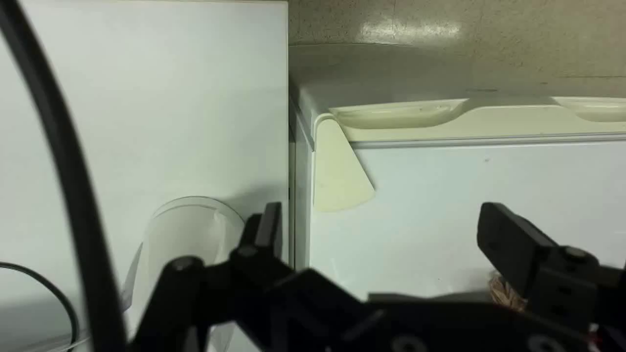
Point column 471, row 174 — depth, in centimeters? 42.5
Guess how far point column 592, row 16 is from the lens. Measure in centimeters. 123.0
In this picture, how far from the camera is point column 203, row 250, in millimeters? 441
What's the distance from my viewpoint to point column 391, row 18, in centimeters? 114.6
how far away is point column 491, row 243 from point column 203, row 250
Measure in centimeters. 36.5
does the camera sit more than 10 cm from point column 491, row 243 Yes
